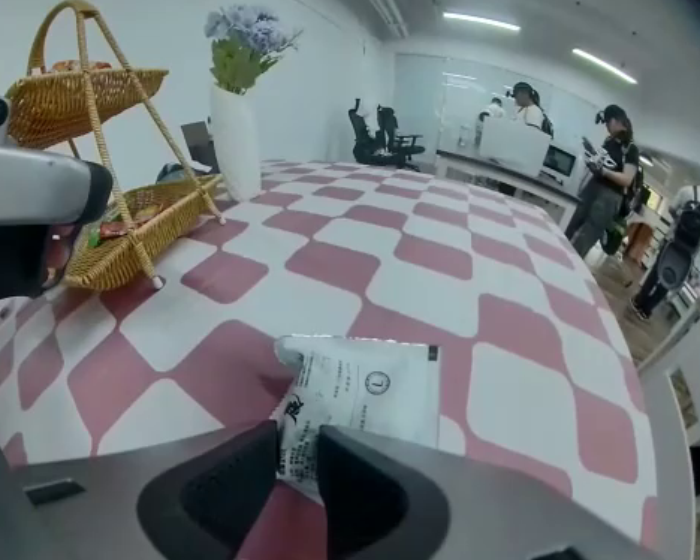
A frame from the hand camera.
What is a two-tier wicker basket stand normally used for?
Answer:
It is used for holding and displaying small items such as snacks or fruit.
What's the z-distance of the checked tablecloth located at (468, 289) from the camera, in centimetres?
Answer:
20.2 cm
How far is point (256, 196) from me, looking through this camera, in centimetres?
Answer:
37.7 cm
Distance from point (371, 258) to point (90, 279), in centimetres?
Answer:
24.9 cm
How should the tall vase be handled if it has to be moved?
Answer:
Grip it firmly around the body and keep it upright so it doesn't tip over.
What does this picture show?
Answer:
A gripper's dark jaws are at a white printed packet on a table with a checked cloth, with a wicker basket stand and a vase of flowers nearby and people working in the room behind.
